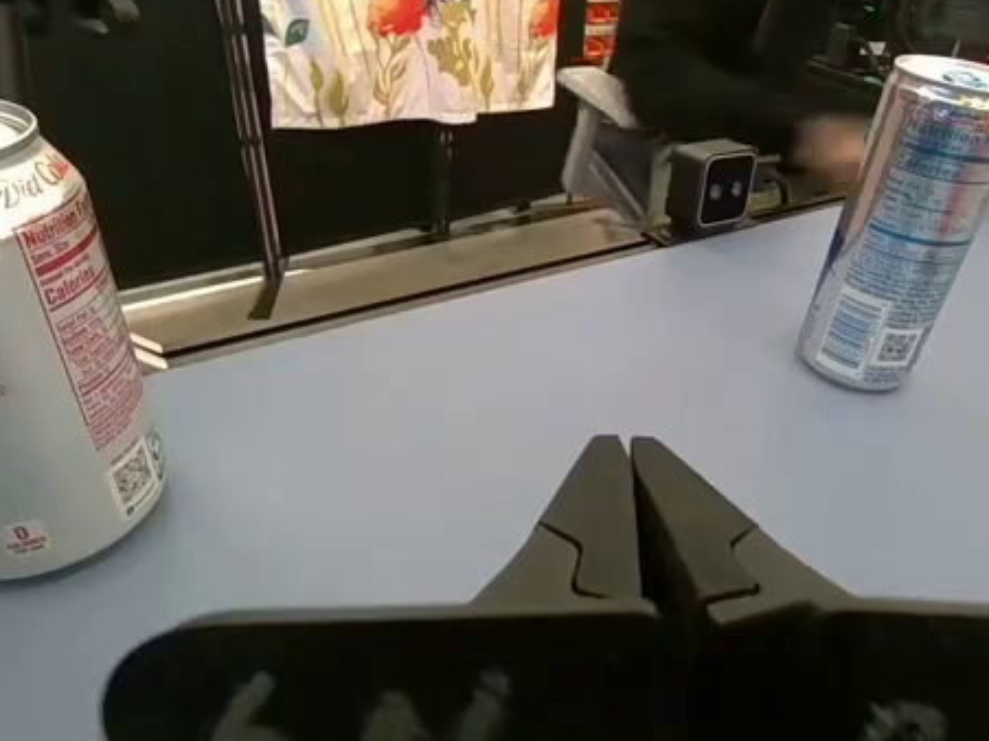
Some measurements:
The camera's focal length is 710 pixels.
Relative to the hand, does the can at pixel [1, 422] fall on the left or right? Tell me briefly.
Horizontally, the can at pixel [1, 422] is offset from the gripper to the left.

what is distance of the can at pixel [1, 422] to the camera
Tell me briefly.
The camera sees the can at pixel [1, 422] at a depth of 17.4 cm.

